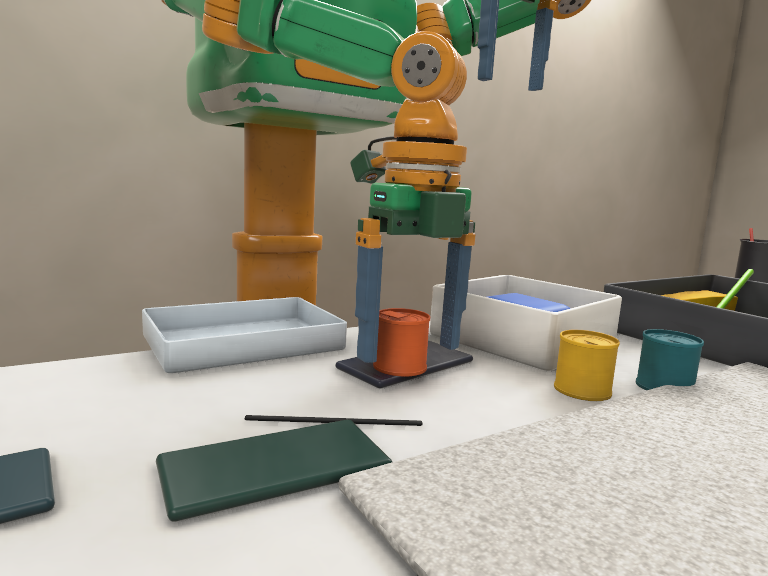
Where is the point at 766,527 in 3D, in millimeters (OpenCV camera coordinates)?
(196, 123, 270)

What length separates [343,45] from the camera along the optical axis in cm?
42.6

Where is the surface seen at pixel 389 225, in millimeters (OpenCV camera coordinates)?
(4, -50, 420)

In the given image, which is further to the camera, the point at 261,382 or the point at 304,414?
the point at 261,382

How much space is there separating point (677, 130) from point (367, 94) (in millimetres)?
2001

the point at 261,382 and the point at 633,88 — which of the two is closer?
the point at 261,382

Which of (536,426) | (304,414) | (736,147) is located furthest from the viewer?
(736,147)

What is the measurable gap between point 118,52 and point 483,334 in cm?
101.9

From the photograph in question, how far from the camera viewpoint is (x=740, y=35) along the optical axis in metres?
2.340

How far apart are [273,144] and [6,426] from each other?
61.8 cm

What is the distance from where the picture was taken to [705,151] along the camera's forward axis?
2.387 metres

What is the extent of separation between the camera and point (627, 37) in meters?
1.957

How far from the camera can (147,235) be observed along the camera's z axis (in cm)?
121.0

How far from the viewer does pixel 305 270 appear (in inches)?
37.25

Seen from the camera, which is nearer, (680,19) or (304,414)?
(304,414)

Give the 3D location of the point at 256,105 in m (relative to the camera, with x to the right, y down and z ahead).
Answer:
(-0.168, -0.240, 0.695)

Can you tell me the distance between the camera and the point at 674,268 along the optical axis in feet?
7.997

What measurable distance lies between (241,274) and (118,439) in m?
0.584

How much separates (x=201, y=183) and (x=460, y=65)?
97.1cm

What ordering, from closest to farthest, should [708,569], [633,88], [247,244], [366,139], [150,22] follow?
[708,569], [247,244], [150,22], [366,139], [633,88]

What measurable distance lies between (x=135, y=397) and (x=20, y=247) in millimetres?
889

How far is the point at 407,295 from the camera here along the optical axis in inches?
64.64

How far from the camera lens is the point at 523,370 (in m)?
0.520
